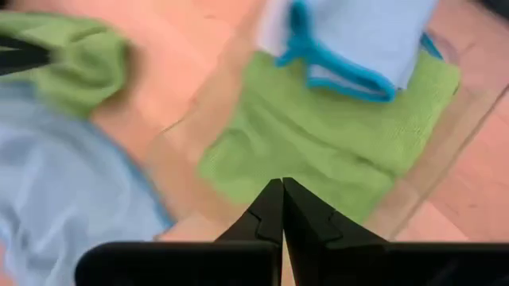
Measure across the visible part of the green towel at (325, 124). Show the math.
Actual size ≈ 14.4 cm
Endpoints: (244, 84), (409, 166)
Apparent size = √((409 - 244)² + (166 - 84)²) = 184 px
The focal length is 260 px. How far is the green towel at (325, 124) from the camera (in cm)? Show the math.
Depth = focal length × actual size / apparent size = 260 × 14.4 / 184 = 20.3 cm
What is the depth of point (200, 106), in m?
0.28
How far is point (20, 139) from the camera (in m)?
0.29
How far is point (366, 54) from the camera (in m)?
0.16
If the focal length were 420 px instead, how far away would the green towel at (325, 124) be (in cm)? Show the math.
Depth = focal length × actual size / apparent size = 420 × 14.4 / 184 = 32.9 cm
